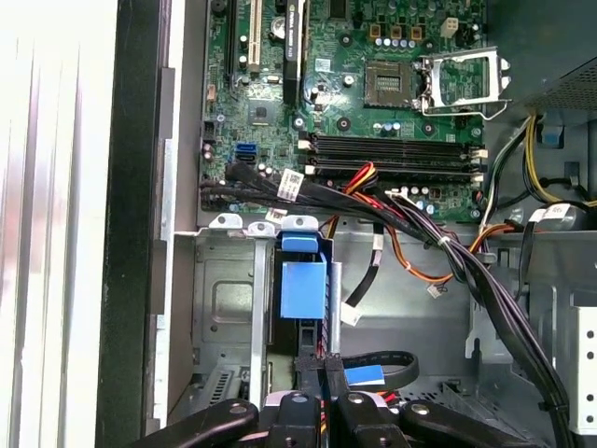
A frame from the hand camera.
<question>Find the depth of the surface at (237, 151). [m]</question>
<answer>0.31 m.</answer>
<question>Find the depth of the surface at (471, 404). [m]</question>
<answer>0.30 m.</answer>
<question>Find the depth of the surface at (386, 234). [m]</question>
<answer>0.34 m.</answer>
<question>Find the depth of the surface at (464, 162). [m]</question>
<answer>0.31 m.</answer>
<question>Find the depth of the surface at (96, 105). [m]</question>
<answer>0.33 m.</answer>
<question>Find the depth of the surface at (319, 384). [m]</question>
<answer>0.14 m.</answer>
